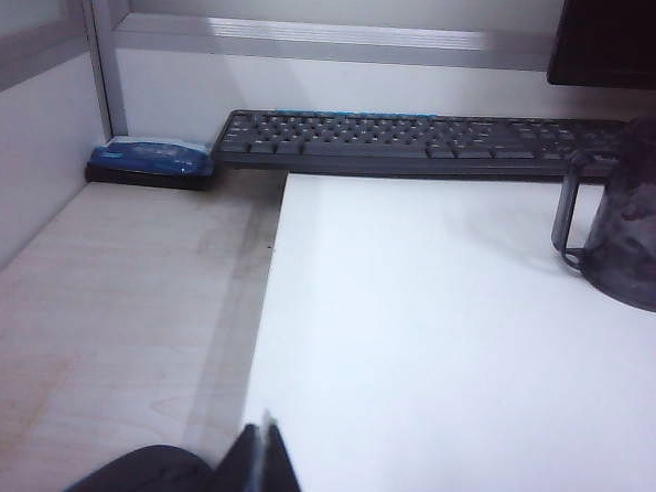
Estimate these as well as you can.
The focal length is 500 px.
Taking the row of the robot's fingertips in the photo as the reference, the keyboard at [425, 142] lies above it.
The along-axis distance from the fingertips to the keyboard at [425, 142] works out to 38.9 cm.
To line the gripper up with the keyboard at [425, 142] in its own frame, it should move 11.0 cm right and 6.7 cm down.
